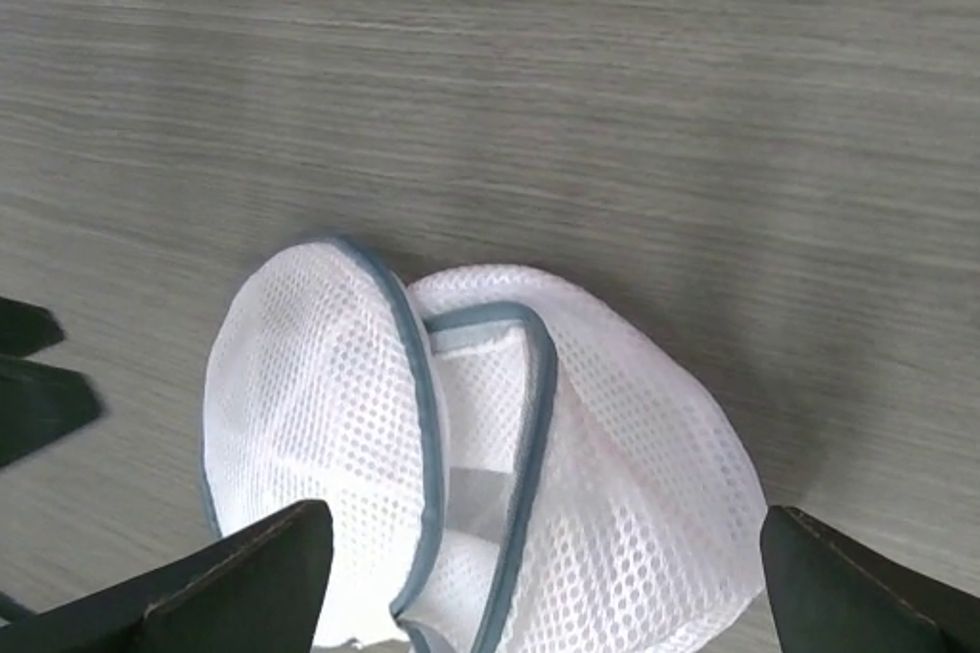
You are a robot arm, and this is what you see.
Q1. Give me the depth of the laundry bag @ (546, 500).
A1. 7.3 in

Q2. Is the laundry bag @ (546, 500) on the gripper's line, within 0.5 in?
A2. No

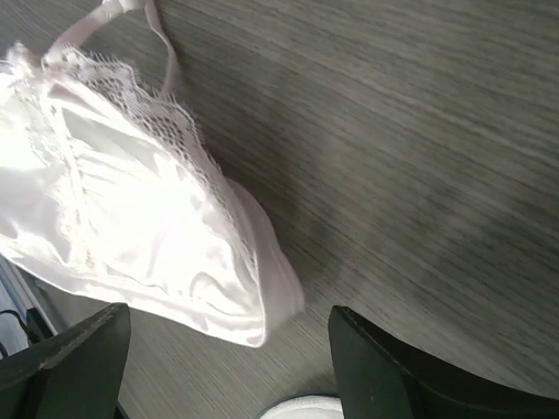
Q3. Give me the depth of the thin strap @ (99, 18).
A3. 8.5 in

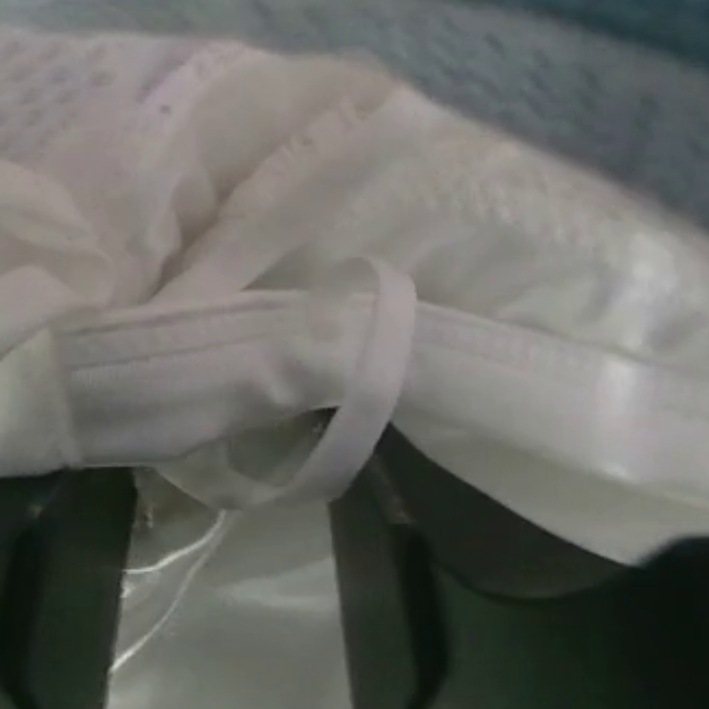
Q4. Give me the depth of the laundry bag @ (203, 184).
A4. 5.9 in

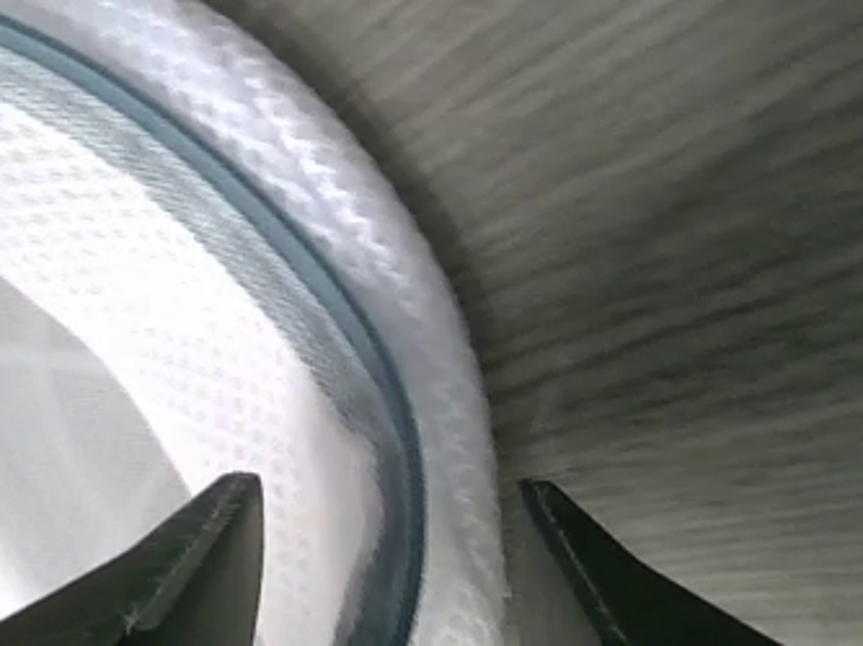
Q5. Give me the depth of the laundry bag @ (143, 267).
A5. 6.3 in

